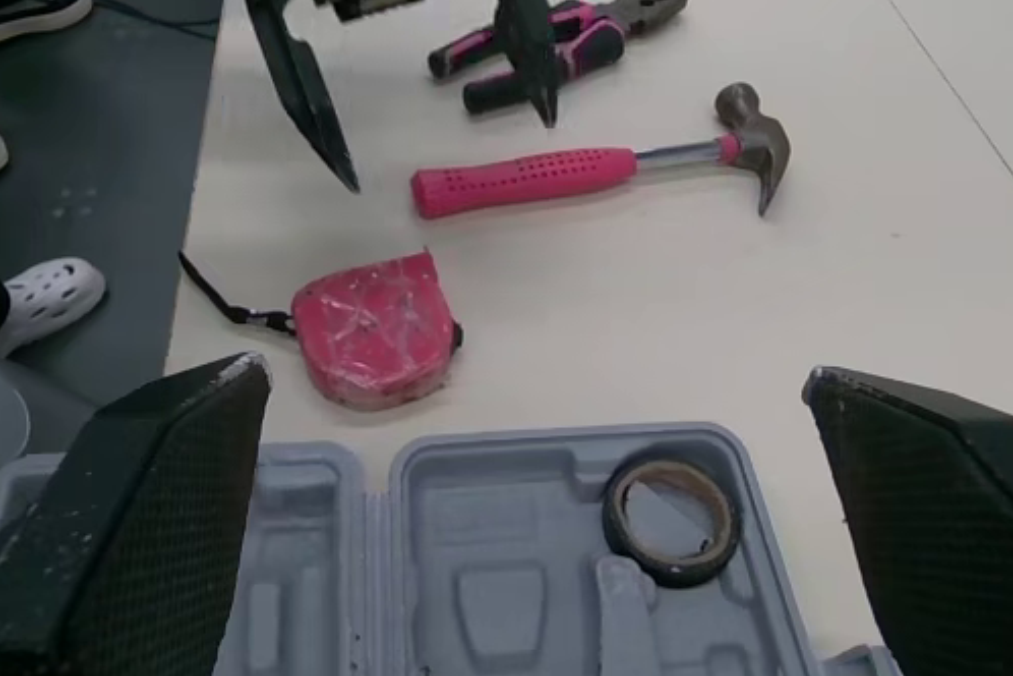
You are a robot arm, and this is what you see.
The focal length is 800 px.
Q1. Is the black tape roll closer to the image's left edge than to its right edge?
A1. no

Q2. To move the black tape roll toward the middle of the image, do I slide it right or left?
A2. left

